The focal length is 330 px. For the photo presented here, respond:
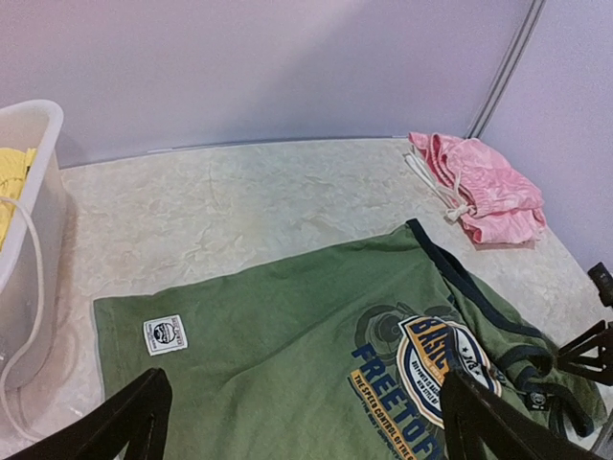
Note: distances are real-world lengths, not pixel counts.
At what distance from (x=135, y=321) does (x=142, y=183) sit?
0.225 metres

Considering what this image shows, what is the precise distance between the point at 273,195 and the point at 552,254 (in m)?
0.572

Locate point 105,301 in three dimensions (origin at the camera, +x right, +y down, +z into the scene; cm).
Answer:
(-21.7, 8.4, 30.6)

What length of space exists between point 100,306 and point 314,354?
0.784 ft

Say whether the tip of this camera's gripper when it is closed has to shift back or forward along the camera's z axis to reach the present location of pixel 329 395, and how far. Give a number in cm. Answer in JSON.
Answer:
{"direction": "forward", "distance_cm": 20.1}

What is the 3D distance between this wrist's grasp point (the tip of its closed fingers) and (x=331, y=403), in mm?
233

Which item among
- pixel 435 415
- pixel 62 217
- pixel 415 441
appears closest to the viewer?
pixel 415 441

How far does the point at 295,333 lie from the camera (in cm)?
33.6

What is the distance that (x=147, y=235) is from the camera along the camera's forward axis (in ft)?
1.261

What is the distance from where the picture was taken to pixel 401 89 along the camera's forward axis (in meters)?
0.629

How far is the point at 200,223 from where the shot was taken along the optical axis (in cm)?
41.7

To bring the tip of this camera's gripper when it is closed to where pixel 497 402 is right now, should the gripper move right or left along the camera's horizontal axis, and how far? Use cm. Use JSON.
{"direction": "right", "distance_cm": 5.2}

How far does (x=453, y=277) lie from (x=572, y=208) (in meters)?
0.478

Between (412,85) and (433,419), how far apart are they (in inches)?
24.40

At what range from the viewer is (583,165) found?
55.1 centimetres

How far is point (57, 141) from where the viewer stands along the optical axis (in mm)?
416

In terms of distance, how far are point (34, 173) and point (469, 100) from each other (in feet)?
2.923

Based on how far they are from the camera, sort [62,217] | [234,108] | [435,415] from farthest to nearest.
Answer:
[234,108] > [62,217] > [435,415]

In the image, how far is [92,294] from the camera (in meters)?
0.310

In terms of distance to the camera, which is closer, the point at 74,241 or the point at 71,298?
the point at 71,298

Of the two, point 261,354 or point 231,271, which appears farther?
point 231,271

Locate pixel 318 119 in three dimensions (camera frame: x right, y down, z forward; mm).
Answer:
(28, -205, 610)

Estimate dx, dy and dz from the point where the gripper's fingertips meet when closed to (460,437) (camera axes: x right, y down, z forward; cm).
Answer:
(4.7, 1.2, -1.5)

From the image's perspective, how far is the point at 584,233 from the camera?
0.569 m

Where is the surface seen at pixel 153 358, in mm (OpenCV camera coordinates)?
(-149, 132, 281)

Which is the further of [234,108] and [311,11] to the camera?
[234,108]

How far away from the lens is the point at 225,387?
0.280m
